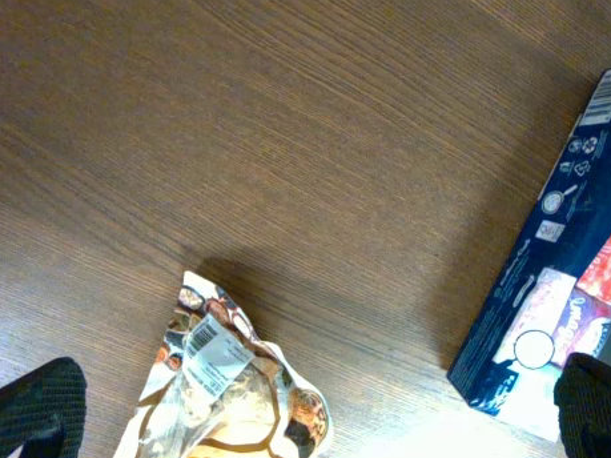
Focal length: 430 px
Has the crumpled brown-and-white snack packet seen at column 228, row 396 got more than 40 centimeters of space between it and the camera? Return a boolean.
False
Compute the depth of point column 369, row 140 in camera coordinates. [cm] Digits only.
31.1
I'm checking: point column 377, row 340 further than 50 centimeters from the camera? Return a boolean.
False
How far does the camera sit from point column 423, row 197? [cm] Digits only.
31.9
